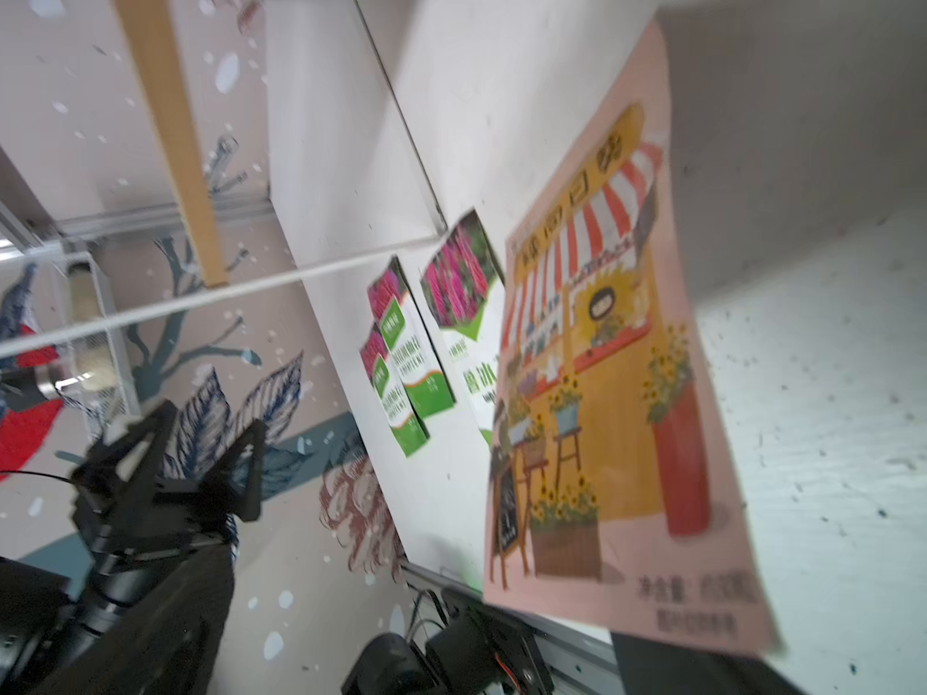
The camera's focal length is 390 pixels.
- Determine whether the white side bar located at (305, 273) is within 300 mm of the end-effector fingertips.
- yes
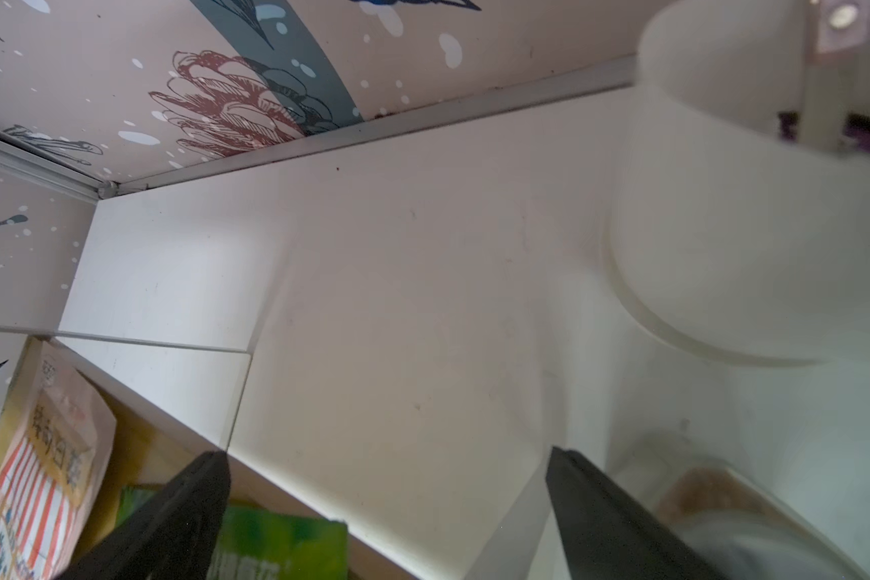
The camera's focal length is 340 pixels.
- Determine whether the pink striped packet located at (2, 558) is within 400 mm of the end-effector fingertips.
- yes
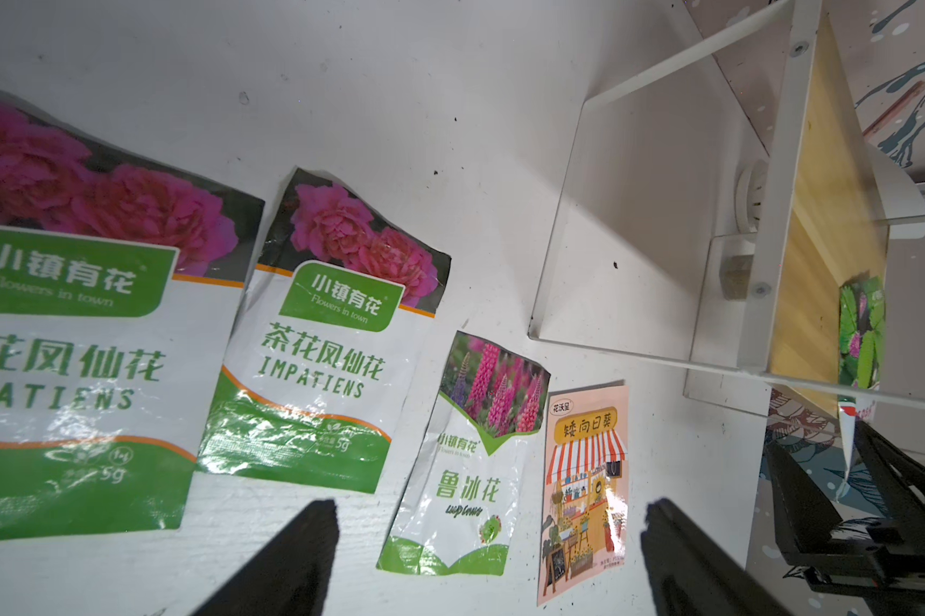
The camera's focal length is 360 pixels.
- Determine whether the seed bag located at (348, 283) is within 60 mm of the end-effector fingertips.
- no
